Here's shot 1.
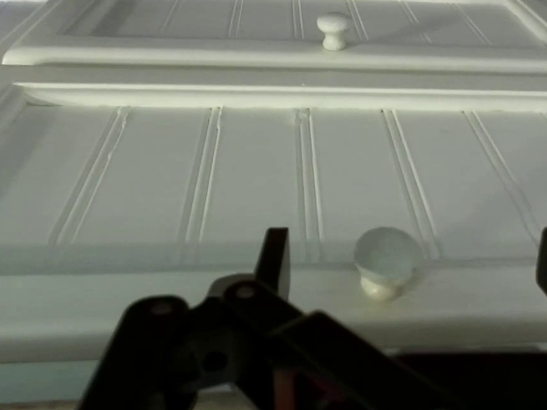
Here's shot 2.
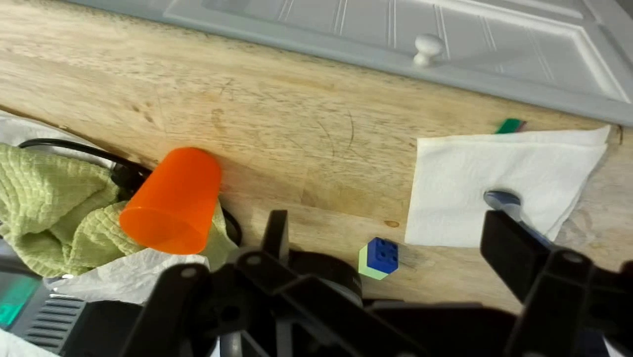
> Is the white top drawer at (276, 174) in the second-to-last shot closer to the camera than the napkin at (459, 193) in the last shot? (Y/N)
Y
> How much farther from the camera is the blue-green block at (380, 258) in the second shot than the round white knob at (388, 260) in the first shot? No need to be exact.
0.25 m
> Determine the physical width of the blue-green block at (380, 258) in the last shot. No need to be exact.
0.05 m
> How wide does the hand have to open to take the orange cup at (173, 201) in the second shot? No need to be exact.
0.07 m
